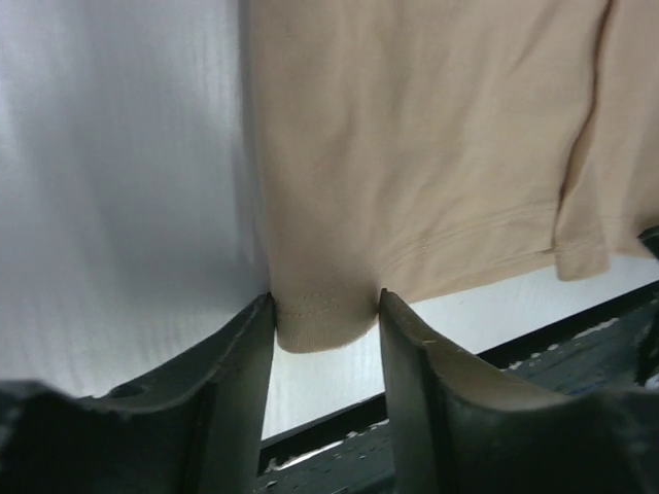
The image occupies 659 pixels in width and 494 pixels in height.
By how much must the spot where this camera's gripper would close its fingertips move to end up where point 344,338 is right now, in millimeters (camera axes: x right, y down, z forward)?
(7, 14, 12)

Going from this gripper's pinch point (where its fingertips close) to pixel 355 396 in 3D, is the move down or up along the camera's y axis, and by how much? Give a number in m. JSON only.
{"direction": "down", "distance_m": 0.049}

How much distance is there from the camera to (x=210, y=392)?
2.80 inches

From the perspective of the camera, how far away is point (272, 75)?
0.115m

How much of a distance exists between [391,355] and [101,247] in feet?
0.265

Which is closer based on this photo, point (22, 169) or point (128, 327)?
point (22, 169)

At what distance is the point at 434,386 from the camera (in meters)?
0.074

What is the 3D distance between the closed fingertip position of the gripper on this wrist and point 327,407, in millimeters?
68

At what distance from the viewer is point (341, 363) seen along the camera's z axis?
0.186 m

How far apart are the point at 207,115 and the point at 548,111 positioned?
125 mm

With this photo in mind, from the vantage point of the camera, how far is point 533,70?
154 mm

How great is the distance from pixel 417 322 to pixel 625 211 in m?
0.167

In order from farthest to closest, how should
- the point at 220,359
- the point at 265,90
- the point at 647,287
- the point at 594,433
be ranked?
1. the point at 647,287
2. the point at 265,90
3. the point at 220,359
4. the point at 594,433

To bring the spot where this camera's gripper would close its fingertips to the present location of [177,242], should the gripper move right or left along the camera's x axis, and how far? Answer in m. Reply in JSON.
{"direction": "left", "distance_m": 0.042}

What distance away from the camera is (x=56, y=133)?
0.333 feet

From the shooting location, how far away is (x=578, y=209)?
0.193m

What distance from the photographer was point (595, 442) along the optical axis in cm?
3.2

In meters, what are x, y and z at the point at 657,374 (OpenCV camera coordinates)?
(0.271, 0.105, 0.363)

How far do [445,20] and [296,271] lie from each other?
87 mm

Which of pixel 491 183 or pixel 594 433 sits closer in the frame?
pixel 594 433

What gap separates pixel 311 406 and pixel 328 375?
0.055ft

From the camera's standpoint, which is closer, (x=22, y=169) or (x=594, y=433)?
(x=594, y=433)

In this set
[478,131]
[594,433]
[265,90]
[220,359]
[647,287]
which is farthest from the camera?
[647,287]

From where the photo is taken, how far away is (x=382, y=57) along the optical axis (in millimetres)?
126

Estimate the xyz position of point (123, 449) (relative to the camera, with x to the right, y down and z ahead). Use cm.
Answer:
(-2.1, 2.1, 4.5)

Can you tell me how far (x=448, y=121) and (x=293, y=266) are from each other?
0.070m

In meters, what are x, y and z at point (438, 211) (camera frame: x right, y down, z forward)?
(0.040, -0.013, 0.164)
